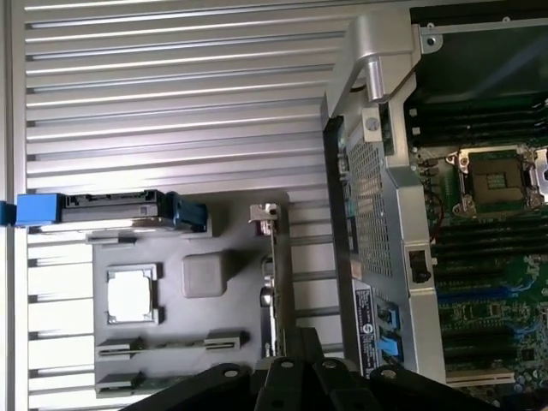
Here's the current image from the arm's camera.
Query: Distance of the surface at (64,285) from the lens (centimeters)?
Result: Somewhere near 37.2 centimeters.
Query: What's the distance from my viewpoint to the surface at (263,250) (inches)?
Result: Estimated at 14.5 inches.
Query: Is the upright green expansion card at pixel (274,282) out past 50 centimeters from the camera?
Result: no
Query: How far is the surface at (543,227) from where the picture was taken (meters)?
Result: It's 0.356 meters away.
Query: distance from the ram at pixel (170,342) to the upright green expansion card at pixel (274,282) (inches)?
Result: roughly 6.0 inches
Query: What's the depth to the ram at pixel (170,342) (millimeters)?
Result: 358 millimeters from the camera.
